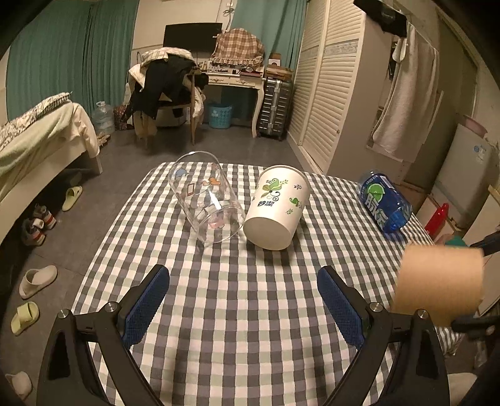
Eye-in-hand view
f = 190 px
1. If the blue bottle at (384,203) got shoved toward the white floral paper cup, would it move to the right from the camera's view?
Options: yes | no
no
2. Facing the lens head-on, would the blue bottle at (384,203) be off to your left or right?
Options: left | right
left
